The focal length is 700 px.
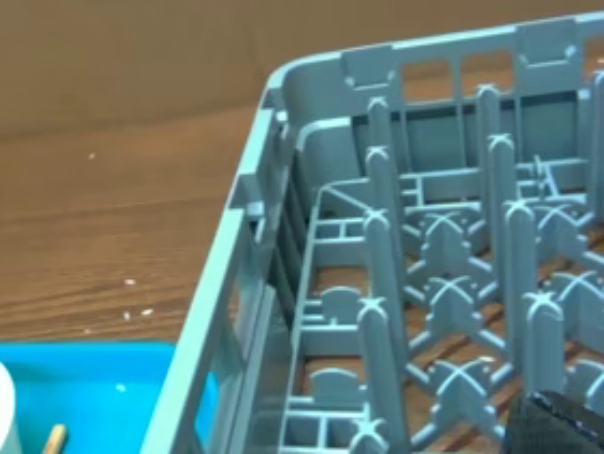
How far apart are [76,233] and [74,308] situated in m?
0.091

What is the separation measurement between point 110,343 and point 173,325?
0.045 m

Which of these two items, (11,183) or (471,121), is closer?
(471,121)

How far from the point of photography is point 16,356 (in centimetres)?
36.9

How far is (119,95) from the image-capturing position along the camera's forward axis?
2.114ft

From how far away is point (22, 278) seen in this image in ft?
1.504

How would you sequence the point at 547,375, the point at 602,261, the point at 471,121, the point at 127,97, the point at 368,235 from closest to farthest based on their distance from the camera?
the point at 547,375, the point at 368,235, the point at 602,261, the point at 471,121, the point at 127,97

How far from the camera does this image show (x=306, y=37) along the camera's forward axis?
23.57 inches

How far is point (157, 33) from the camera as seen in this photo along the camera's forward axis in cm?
60.6

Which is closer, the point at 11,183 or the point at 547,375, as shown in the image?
the point at 547,375

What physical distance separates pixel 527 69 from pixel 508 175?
110mm

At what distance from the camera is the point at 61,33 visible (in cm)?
61.3

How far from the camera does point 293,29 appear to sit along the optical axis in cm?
59.5

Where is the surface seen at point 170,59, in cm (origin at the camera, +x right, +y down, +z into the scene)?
(-12.0, -15.3, 61.8)

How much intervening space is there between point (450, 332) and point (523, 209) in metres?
0.090

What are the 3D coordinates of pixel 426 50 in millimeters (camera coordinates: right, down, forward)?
(69, -100, 405)

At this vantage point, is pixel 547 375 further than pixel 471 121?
No

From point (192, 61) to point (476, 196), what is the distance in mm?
297

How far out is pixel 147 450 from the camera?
0.192 meters

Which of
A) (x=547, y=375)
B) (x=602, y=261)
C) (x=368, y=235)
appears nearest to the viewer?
(x=547, y=375)

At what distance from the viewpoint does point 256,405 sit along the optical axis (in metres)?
0.268

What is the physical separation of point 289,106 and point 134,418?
0.195 m

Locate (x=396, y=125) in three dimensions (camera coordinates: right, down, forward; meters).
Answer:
(0.055, -0.062, 0.434)
